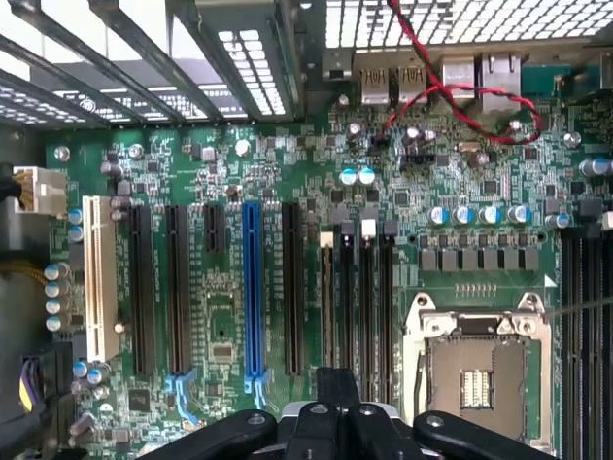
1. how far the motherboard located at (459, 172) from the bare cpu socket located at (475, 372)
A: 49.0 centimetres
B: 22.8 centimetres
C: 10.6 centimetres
C
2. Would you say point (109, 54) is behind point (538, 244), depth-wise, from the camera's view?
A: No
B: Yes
A
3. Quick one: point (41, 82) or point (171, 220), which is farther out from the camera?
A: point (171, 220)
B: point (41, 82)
A
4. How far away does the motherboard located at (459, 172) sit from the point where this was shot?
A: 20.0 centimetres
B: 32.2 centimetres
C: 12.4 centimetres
A
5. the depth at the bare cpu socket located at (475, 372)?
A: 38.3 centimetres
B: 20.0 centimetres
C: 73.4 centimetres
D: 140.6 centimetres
B
